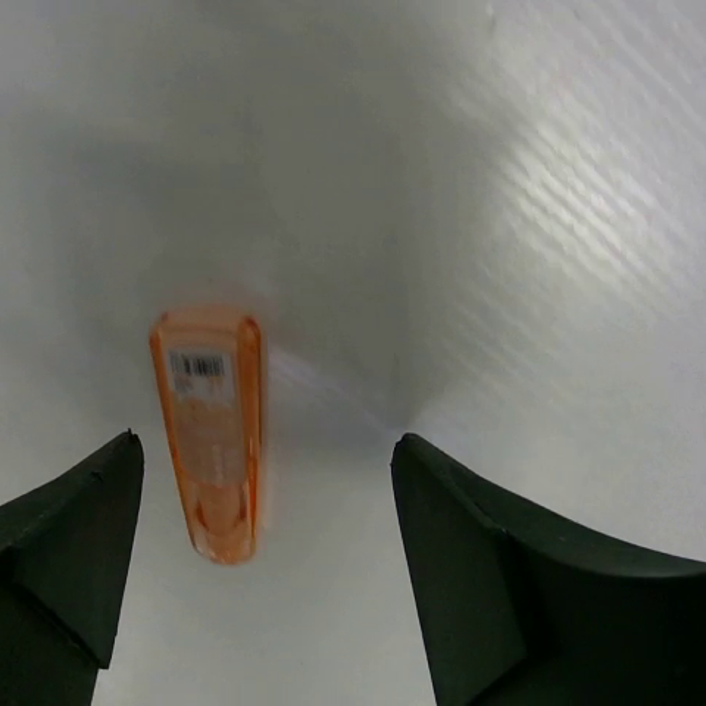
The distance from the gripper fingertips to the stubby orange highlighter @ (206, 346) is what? 1.2 inches
